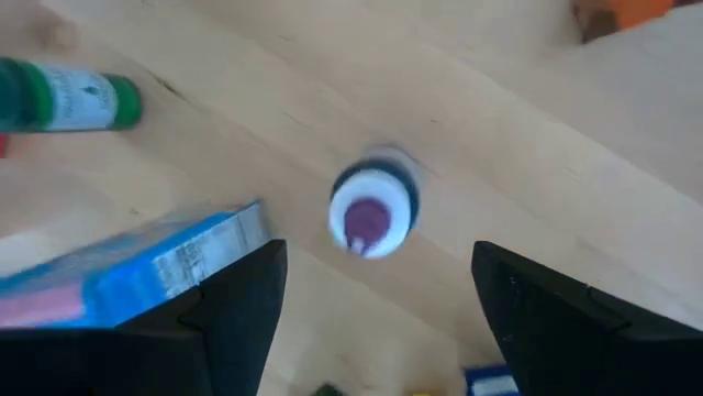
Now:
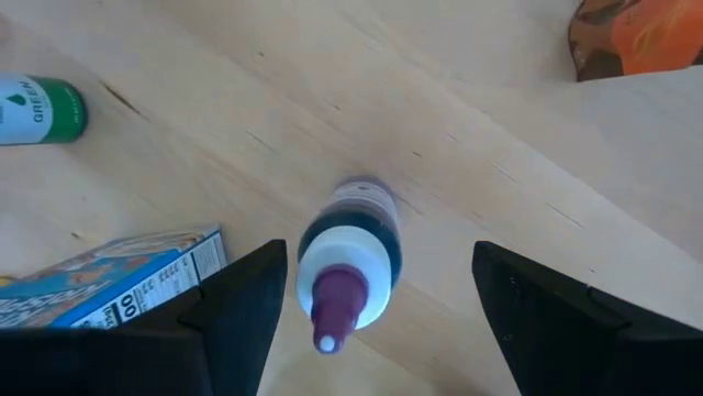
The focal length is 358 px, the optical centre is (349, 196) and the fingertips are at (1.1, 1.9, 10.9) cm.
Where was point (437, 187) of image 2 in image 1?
[452, 151]
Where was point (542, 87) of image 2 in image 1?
[546, 52]
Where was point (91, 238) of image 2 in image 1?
[148, 213]
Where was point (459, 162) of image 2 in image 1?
[472, 126]
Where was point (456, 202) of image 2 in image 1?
[470, 164]
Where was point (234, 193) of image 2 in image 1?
[271, 167]
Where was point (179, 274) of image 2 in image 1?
[230, 232]
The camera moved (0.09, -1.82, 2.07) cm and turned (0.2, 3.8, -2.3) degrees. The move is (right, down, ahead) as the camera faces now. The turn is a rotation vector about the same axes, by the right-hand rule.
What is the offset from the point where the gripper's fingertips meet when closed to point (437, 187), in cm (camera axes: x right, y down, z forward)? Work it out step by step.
Same point in image 1: (452, 151)
Lens distortion: small
With the camera's turn undone = (452, 151) rotated by (-0.2, -3.8, 2.3) degrees = (428, 157)
Disparity in y = 157 - 187 = -30 px
Pixels from centre = 157 - 196 = -39 px
Depth = (focal length × move down - pixels from centre × move ahead) / disparity = (358 × (-1.82) - (-39) × 2.07) / (-30) = (-651.56 - (-80.73)) / (-30) = -570.83 / (-30) = 19.0 cm
Right of the camera = (x - centre x) × depth / focal length = (437 - 349) × 19.0 / 358 = 4.7 cm
Down from the camera = (y - centre y) × depth / focal length = (187 - 196) × 19.0 / 358 = -0.5 cm
From the fingertips = (right, down, depth) - fingertips = (4.7, -0.5, 19.0) - (1.1, 1.9, 10.9) = (3.6, -2.4, 8.1) cm
Between the fingers? no
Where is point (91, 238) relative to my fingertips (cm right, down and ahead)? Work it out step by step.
Same point in image 1: (148, 213)
Lens distortion: small
With the camera's turn undone = (148, 213) rotated by (-0.2, -3.8, 2.3) degrees = (115, 206)
Disparity in y = 206 - 238 = -32 px
Pixels from centre = 206 - 196 = 10 px
Depth = (focal length × move down - pixels from centre × move ahead) / disparity = (358 × (-1.82) - 10 × 2.07) / (-32) = (-651.56 - 20.7) / (-32) = -672.26 / (-32) = 21.0 cm
Right of the camera ≈ -15.3 cm
Down from the camera ≈ 2.5 cm
From the fingertips = (right, down, depth) - fingertips = (-15.3, 2.5, 21.0) - (1.1, 1.9, 10.9) = (-16.4, 0.6, 10.1) cm
Between the fingers? no
